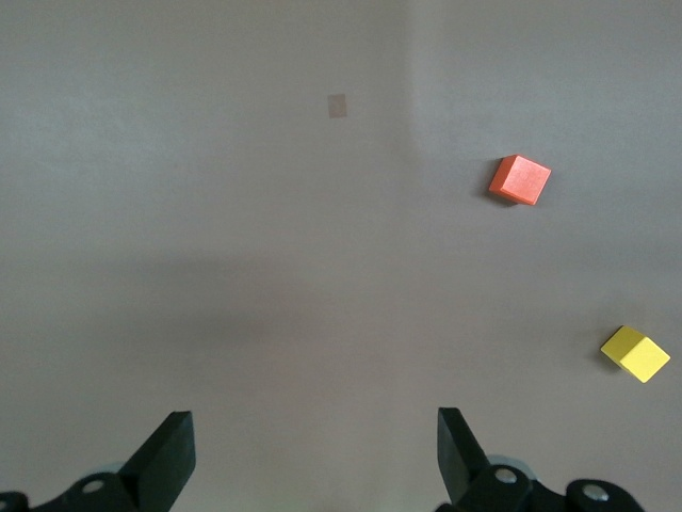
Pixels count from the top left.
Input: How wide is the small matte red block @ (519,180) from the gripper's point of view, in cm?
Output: about 6.1 cm
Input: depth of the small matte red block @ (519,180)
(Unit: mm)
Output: about 518 mm
